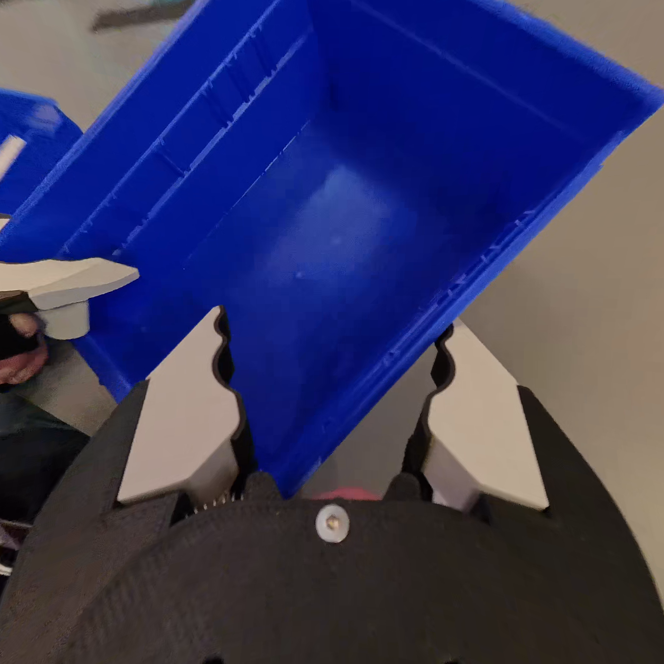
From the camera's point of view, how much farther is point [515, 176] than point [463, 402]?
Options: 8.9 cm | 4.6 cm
8.9 cm

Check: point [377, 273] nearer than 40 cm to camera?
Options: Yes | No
Yes

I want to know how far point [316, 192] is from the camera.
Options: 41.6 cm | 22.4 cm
22.4 cm

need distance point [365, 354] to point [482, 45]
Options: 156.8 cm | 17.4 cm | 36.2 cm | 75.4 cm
17.4 cm

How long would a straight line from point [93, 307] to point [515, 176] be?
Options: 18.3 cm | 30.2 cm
30.2 cm

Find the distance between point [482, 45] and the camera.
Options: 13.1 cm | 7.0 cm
13.1 cm

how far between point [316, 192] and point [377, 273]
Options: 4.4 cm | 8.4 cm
8.4 cm

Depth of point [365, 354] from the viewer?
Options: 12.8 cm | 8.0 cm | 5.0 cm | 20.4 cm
20.4 cm

